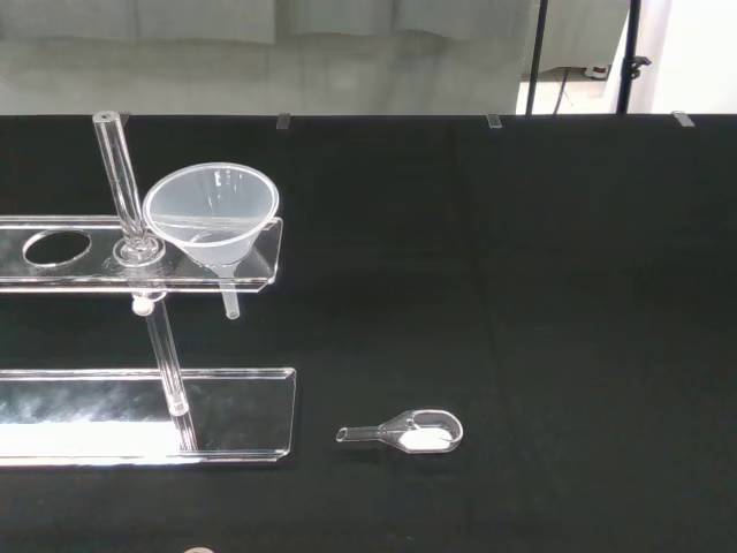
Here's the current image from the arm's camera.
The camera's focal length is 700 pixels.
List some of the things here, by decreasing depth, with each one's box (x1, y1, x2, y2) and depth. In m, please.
- grey curtain: [0, 0, 531, 114]; 1.361 m
- black metal pole: [616, 0, 641, 114]; 1.295 m
- clear glass scoop: [336, 410, 463, 454]; 0.603 m
- clear plastic funnel: [143, 162, 279, 319]; 0.512 m
- clear acrylic funnel stand: [0, 112, 296, 467]; 0.506 m

